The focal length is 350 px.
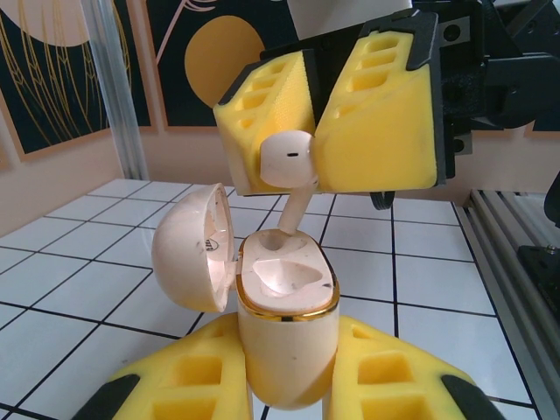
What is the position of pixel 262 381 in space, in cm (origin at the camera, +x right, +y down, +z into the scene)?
(-0.3, 3.5, 7.2)

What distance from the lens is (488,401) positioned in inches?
2.22

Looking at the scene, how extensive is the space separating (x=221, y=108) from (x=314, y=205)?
1.645 ft

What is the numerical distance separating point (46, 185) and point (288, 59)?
649 millimetres

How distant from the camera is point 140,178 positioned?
82.4cm

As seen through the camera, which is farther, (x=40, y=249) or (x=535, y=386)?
(x=40, y=249)

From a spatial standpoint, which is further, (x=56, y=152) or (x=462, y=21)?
(x=56, y=152)

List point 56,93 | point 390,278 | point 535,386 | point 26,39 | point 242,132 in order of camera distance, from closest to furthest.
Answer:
point 242,132, point 535,386, point 390,278, point 26,39, point 56,93

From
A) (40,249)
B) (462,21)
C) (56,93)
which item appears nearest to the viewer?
(462,21)

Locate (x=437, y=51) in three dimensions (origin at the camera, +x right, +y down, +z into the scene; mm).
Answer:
(46, -47, 100)

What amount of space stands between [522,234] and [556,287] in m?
0.143

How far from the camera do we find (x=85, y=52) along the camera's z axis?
681mm

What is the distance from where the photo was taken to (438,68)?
0.099 metres

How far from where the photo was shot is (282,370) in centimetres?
6.9

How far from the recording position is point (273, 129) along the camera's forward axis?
0.106 metres

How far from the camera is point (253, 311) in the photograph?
0.221 feet

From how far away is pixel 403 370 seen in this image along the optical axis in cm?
6.8

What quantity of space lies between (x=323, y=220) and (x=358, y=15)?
1.392 ft

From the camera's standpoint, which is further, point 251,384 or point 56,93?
point 56,93

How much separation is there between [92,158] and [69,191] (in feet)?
0.290

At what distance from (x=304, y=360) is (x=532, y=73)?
0.475 feet

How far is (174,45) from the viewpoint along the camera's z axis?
0.689 m

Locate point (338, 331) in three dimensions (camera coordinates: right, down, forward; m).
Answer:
(0.013, 0.025, 0.074)
